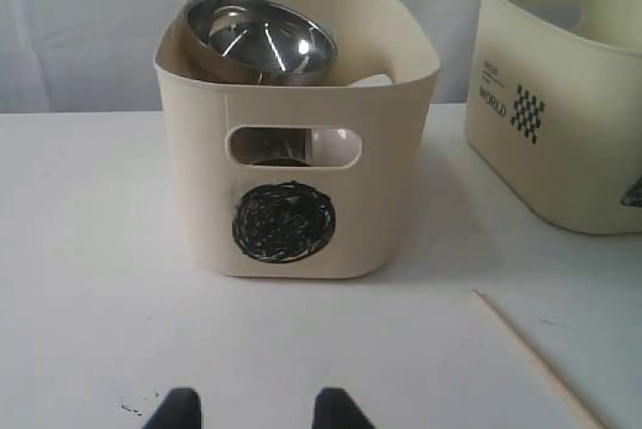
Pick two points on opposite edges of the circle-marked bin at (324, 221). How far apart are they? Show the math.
True size ~ 15.6 cm
Opposite edges: (168, 139), (420, 139)
Apparent size = 420 - 168 = 252 px
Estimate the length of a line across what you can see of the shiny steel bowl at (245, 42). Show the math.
True size ~ 12.0 cm
Opposite edges: (183, 39), (335, 45)
Apparent size = sqrt((335 - 183)**2 + (45 - 39)**2) = 152 px
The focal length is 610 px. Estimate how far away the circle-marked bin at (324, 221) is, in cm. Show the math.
Depth = focal length * true size / apparent size = 610 * 15.6 / 252 = 37.8 cm
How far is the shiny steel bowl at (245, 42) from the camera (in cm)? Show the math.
Depth = focal length * true size / apparent size = 610 * 12.0 / 152 = 48.2 cm
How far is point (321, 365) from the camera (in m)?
0.362
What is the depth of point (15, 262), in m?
0.449
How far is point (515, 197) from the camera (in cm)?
53.6
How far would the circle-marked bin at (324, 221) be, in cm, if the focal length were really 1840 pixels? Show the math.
Depth = focal length * true size / apparent size = 1840 * 15.6 / 252 = 113.9 cm
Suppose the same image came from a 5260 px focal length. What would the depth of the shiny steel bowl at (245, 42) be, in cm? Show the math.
Depth = focal length * true size / apparent size = 5260 * 12.0 / 152 = 415.3 cm
